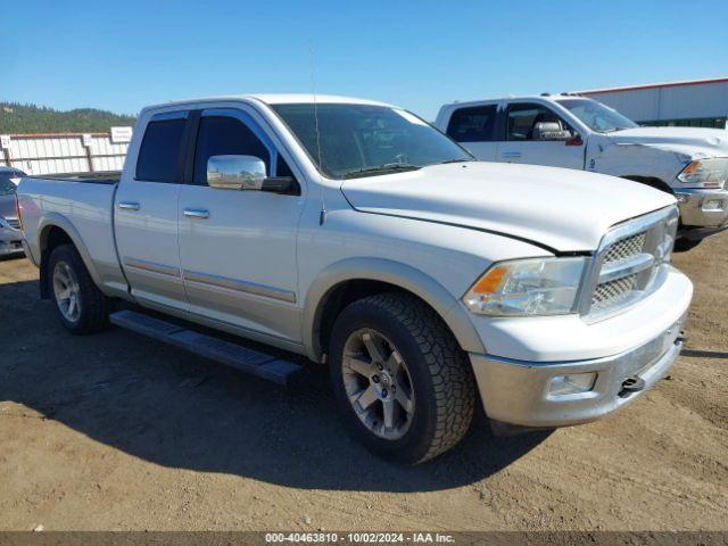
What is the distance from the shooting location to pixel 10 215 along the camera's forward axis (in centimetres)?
1052

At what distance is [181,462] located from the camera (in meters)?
3.29

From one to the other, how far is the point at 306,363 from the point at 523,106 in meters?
5.92

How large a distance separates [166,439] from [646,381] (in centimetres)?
269

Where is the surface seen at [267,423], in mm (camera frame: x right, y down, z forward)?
(-601, 943, 3684)

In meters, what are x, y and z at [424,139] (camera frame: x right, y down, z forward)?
(0.44, -0.97, 4.29)

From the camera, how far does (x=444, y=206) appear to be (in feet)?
9.57

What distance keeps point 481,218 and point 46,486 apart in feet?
8.76

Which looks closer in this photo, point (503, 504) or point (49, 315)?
point (503, 504)

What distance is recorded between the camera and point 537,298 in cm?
258

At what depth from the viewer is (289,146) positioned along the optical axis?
3.47 m

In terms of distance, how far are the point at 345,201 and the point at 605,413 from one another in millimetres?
1660

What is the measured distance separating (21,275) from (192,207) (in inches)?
241

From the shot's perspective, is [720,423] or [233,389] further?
[233,389]

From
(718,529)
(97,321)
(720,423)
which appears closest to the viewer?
(718,529)

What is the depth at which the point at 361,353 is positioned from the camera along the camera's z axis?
3.25m

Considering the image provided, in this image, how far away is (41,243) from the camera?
580cm

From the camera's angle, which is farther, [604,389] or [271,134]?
[271,134]

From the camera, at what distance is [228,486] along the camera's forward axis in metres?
3.04

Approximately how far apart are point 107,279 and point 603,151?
614 cm

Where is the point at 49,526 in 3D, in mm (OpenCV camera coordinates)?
(-1500, 1207, 2807)

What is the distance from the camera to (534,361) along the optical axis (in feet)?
8.16

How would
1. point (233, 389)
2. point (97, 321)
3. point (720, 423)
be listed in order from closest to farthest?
point (720, 423) < point (233, 389) < point (97, 321)
